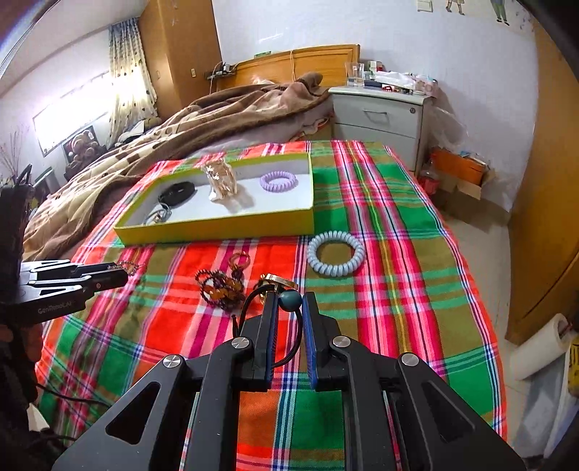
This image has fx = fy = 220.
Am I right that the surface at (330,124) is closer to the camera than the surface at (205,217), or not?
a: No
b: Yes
a
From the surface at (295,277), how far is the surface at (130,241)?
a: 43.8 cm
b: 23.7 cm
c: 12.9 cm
b
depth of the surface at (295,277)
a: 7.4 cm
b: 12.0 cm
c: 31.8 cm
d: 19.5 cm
d
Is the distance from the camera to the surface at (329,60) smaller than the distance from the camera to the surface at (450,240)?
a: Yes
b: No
b
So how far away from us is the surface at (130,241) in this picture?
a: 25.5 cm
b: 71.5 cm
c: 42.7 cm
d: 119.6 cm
a
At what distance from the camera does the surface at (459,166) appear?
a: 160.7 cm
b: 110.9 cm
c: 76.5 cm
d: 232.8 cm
c
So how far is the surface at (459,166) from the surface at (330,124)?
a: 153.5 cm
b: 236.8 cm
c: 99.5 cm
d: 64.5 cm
d
